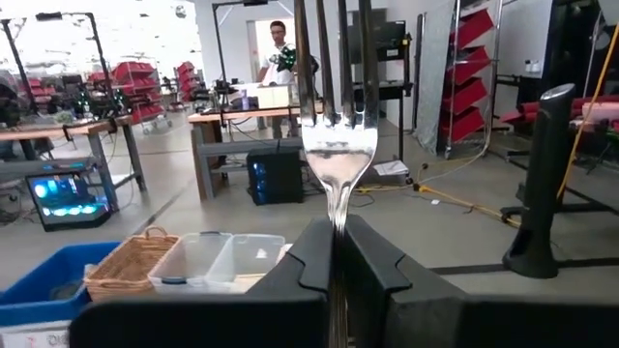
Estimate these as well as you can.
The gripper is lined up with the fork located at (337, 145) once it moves 1 millimetre left and 26 millimetres up.
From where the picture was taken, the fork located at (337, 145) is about 107 millimetres away.
